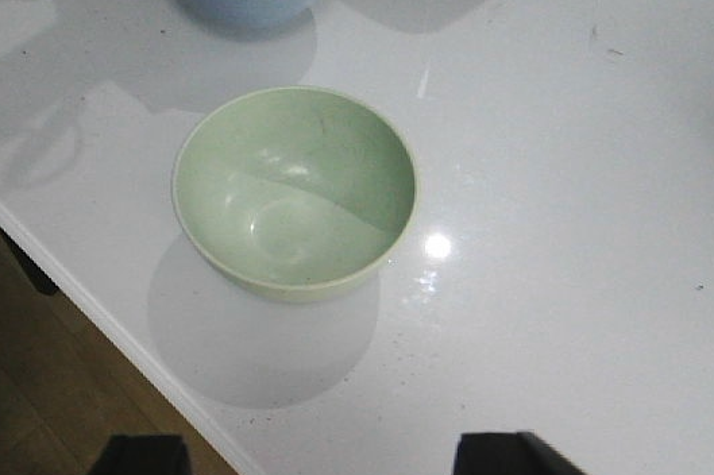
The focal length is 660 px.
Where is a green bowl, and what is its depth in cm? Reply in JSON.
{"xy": [294, 182], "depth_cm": 41.4}
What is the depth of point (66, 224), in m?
0.41
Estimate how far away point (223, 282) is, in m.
0.40
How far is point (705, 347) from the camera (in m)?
0.39
